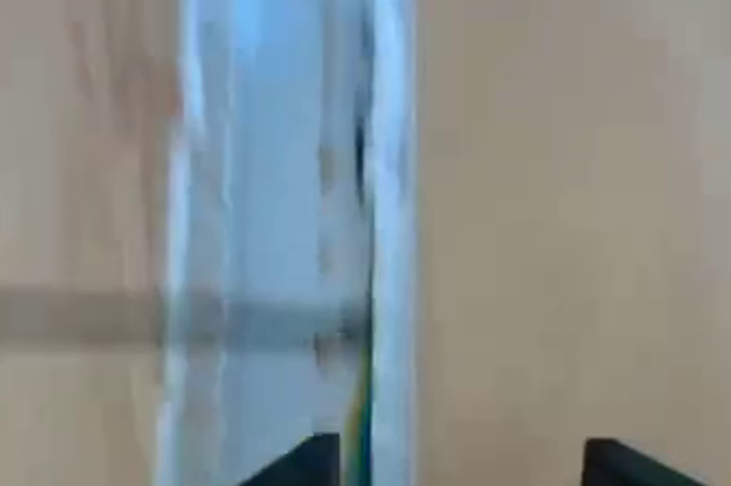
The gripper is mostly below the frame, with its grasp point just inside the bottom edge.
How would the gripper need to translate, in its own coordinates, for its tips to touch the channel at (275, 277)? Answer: left by 0.044 m, up by 0.007 m, forward by 0.094 m
